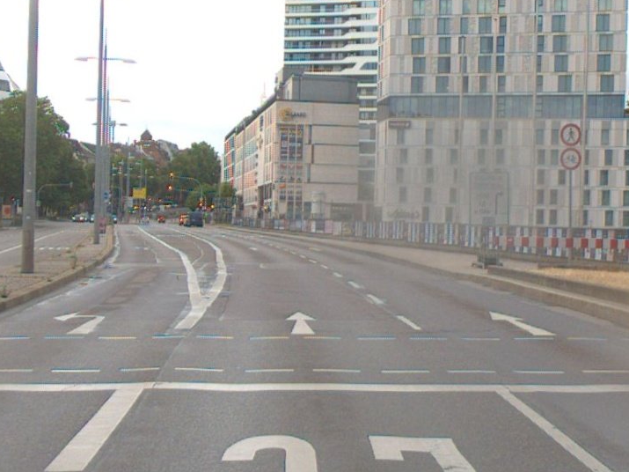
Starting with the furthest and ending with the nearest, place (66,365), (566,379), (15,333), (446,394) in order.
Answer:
(15,333) → (66,365) → (566,379) → (446,394)

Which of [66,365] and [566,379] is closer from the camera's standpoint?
[566,379]

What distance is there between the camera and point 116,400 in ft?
39.5

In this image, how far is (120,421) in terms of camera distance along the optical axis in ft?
35.3

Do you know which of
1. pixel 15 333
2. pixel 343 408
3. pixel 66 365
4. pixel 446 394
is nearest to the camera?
pixel 343 408

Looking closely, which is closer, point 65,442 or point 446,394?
point 65,442

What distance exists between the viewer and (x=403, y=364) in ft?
49.9

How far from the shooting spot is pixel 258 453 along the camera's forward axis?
31.2 ft

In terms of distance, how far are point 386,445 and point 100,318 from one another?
13031mm

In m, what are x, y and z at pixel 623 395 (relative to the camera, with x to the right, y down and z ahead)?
(2.75, 1.35, 12.63)

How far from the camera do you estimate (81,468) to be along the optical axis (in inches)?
347

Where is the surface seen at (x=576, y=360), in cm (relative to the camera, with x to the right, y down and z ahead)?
(285, 129, 1547)

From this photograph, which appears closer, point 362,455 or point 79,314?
point 362,455

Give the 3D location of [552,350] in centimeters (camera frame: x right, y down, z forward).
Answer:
(275, 126, 1641)

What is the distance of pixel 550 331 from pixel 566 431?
30.3ft

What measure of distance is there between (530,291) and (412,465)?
21.0 metres

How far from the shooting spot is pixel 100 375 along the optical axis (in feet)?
45.0

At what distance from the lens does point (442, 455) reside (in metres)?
9.28

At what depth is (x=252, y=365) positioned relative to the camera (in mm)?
15112

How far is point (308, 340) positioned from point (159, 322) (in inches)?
152

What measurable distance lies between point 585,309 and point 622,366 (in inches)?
370

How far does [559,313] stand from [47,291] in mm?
11246

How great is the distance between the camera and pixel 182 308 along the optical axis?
24.7m
